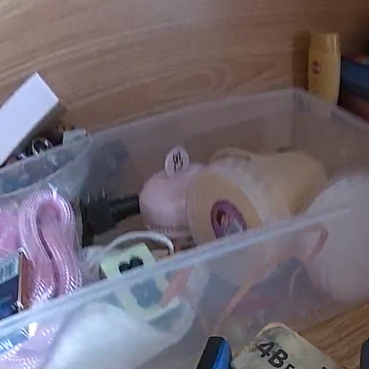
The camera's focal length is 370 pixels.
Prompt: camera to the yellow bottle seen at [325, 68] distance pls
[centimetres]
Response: 38.0 cm.

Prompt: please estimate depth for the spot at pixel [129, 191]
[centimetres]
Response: Maybe 28.5 cm.

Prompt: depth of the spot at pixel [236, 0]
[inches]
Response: Roughly 14.4 in.

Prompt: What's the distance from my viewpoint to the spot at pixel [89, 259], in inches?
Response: The depth is 6.9 in.

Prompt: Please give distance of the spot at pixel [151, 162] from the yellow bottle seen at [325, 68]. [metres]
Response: Best guess: 0.235 m.

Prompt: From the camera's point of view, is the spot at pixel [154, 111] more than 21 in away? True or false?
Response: False.

